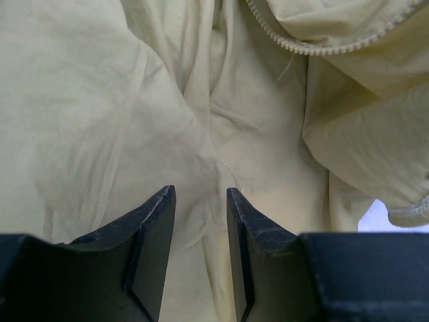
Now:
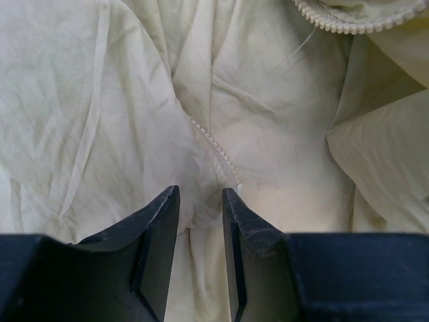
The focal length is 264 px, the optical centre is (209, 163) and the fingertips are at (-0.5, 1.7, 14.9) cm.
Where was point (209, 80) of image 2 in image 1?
[208, 107]
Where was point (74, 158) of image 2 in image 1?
[102, 181]
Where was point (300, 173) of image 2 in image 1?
[283, 176]
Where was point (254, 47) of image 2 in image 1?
[240, 80]
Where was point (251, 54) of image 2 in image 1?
[238, 85]
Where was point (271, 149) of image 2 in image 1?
[258, 159]
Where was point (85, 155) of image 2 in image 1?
[111, 177]
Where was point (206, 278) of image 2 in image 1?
[219, 283]
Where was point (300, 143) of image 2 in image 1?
[280, 152]
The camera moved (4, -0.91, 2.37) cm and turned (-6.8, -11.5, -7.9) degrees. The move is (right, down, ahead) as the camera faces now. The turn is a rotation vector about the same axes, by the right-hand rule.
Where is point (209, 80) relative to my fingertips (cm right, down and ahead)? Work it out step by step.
Same point in image 1: (208, 107)
Lens distortion: small
Without the rotation = (208, 107) rotated by (6.8, 11.5, 7.9) degrees = (273, 76)
Shift in x = 273 - 209 = 64 px
Pixels from centre = 273 - 209 = 64 px
Depth = (focal length · move right - pixels from centre · move ahead) / shift = (264 · 4 - 64 · 2.37) / 64 = (1056 - 151.68) / 64 = 904.32 / 64 = 14.1 cm
Right of the camera = (x - centre x) · depth / focal length = (209 - 209) · 14.1 / 264 = 0.0 cm
Down from the camera = (y - centre y) · depth / focal length = (80 - 163) · 14.1 / 264 = -4.4 cm
Offset = (right, down, depth) - fingertips = (0.0, -4.4, 14.1) - (-0.5, 1.7, 14.9) = (0.5, -6.1, -0.8) cm
Is that point where the fingertips would close? no
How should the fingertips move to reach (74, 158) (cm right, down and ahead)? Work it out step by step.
Same point in image 1: (102, 181)
Lens distortion: small
Without the rotation = (102, 181) rotated by (6.8, 11.5, 7.9) degrees = (160, 139)
Shift in x = 160 - 74 = 86 px
Pixels from centre = 160 - 209 = -49 px
Depth = (focal length · move right - pixels from centre · move ahead) / shift = (264 · 4 - (-49) · 2.37) / 86 = (1056 - (-116.13)) / 86 = 1172.13 / 86 = 13.6 cm
Right of the camera = (x - centre x) · depth / focal length = (74 - 209) · 13.6 / 264 = -7.0 cm
Down from the camera = (y - centre y) · depth / focal length = (158 - 163) · 13.6 / 264 = -0.3 cm
Offset = (right, down, depth) - fingertips = (-7.0, -0.3, 13.6) - (-0.5, 1.7, 14.9) = (-6.5, -2.0, -1.3) cm
Is that point where the fingertips would close? no
